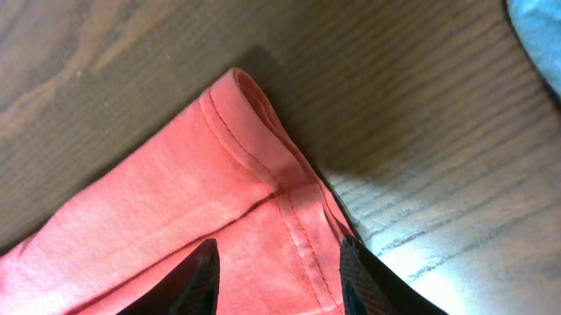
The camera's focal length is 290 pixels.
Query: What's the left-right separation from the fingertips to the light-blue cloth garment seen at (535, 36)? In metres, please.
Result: right: 0.086
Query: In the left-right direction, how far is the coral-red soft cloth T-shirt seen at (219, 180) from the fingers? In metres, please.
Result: left: 0.027
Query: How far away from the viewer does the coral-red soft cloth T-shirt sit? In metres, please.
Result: 0.130
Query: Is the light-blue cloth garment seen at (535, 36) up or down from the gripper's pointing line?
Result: up
